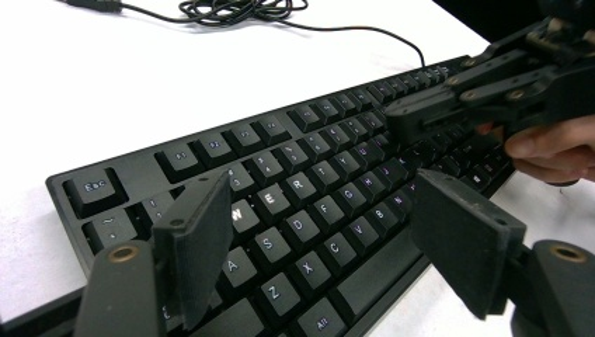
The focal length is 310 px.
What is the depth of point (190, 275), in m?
0.067
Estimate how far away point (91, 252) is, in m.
0.116
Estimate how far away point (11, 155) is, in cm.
14.3
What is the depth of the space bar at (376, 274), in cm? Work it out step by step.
Real size ≈ 1.6 cm
Endpoints: (365, 263), (389, 287)
Apparent size = √((389 − 365)² + (287 − 263)²) = 34 px
Depth = focal length × real size ÷ apparent size = 310 × 1.6 ÷ 34 = 14.6 cm
